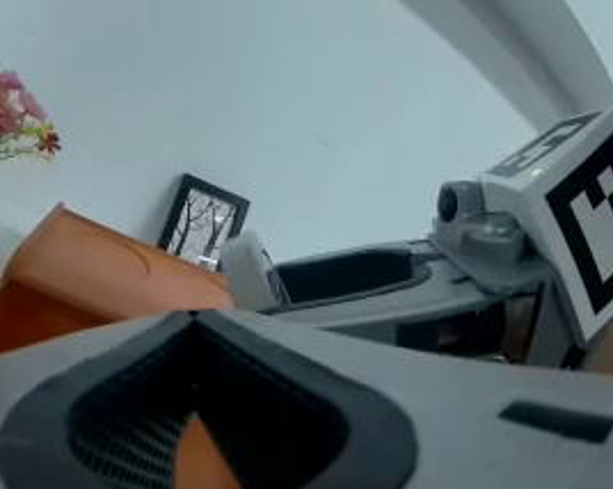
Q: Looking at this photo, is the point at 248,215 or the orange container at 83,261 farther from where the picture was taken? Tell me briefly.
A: Probably the point at 248,215.
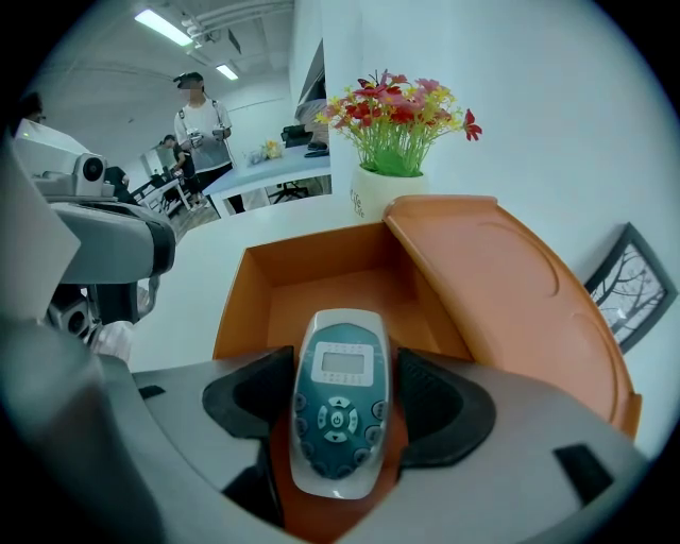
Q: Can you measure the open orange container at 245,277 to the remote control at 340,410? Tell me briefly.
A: Around 10.8 centimetres, point to point.
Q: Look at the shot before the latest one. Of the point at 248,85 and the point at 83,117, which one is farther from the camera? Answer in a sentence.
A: It would be the point at 248,85.
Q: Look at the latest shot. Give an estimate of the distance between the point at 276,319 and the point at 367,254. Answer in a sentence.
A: I'd say 10.0 centimetres.
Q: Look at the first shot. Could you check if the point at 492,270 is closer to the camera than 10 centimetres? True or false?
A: False.
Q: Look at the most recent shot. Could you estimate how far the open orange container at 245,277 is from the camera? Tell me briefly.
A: Approximately 11.2 centimetres.
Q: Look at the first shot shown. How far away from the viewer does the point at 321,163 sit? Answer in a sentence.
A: I'd say 56.8 centimetres.
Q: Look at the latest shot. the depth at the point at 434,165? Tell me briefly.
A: 31.8 centimetres.
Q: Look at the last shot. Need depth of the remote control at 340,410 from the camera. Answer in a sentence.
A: It's 6.5 centimetres away.
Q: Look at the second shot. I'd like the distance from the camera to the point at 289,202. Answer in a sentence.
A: It's about 30.7 centimetres away.
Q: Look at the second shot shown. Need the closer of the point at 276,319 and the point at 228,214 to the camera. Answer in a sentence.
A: The closer one is the point at 276,319.
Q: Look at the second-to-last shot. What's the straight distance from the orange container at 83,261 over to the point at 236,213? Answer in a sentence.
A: That's roughly 28.3 centimetres.
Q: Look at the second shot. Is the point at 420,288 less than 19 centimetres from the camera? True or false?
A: True.
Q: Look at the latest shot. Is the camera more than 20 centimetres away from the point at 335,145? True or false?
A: True.
